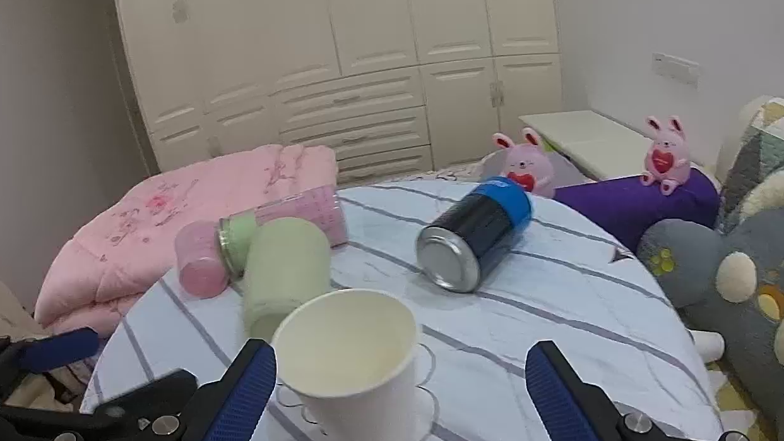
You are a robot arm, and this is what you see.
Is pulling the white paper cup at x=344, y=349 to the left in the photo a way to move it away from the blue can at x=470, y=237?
yes
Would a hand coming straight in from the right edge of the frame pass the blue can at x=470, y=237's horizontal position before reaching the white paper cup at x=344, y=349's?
yes
